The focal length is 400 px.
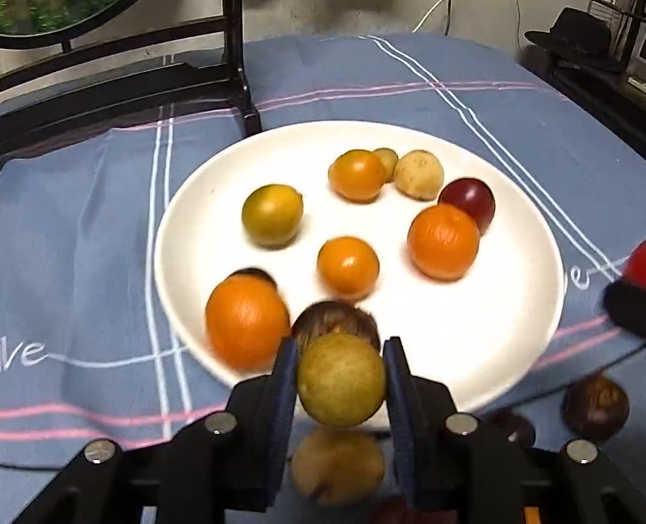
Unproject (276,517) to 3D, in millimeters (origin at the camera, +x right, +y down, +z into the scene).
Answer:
(-22, 119, 159)

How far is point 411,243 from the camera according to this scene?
240 mm

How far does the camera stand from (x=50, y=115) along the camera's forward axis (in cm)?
33.0

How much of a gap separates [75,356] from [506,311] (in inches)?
10.47

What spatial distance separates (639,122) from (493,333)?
100.7 cm

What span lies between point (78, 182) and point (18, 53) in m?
0.847

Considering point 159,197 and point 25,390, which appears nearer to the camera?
point 25,390

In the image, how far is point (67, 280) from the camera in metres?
0.242

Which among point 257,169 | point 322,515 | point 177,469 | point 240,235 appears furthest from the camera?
point 257,169

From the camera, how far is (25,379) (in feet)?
0.594

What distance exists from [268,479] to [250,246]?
0.204m

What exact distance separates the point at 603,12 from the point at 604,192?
4.013ft

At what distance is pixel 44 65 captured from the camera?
0.288m

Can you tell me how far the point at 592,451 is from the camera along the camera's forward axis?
62 millimetres

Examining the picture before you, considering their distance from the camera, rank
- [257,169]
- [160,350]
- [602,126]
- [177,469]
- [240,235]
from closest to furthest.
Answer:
[177,469], [160,350], [240,235], [257,169], [602,126]

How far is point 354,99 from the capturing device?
403 mm

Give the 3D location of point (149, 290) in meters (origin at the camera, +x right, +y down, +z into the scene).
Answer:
(-0.110, 0.019, 0.239)

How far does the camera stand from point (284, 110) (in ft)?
1.292

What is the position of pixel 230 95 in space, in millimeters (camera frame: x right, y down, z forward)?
(-97, -171, 383)

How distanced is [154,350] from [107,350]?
0.104ft

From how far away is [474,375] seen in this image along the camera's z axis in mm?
198

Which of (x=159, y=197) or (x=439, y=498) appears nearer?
(x=439, y=498)

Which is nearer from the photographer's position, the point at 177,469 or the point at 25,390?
the point at 177,469
